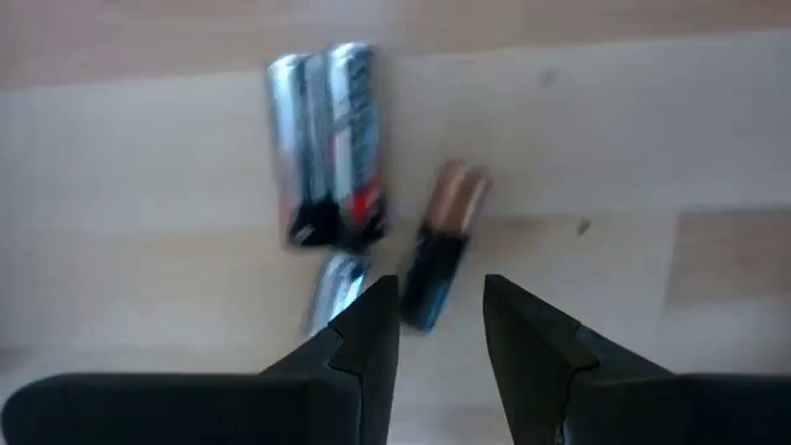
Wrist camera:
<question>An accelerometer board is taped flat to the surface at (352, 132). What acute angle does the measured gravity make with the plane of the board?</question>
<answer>64°.</answer>
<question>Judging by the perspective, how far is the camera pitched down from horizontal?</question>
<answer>70°.</answer>
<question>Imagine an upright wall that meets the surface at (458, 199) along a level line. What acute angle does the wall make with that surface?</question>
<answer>85°.</answer>
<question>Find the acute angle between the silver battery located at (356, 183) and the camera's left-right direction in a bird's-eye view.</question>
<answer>89°.</answer>
